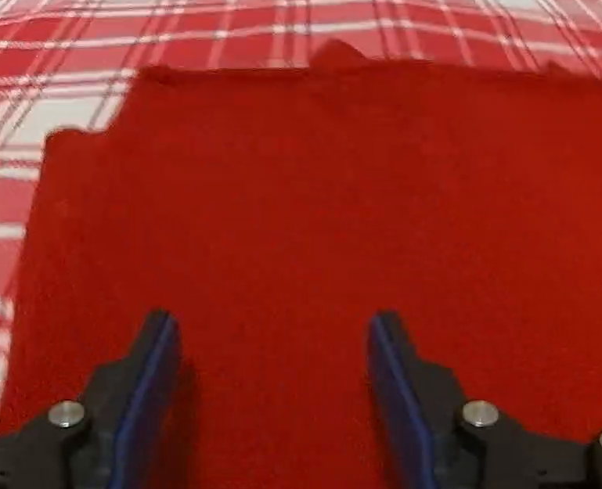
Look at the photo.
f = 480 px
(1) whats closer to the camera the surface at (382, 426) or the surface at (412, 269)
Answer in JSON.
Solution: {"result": "surface at (382, 426)"}
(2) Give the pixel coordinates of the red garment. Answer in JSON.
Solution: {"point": [402, 254]}
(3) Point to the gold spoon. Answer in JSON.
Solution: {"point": null}
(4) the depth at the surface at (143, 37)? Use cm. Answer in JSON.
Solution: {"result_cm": 27.9}
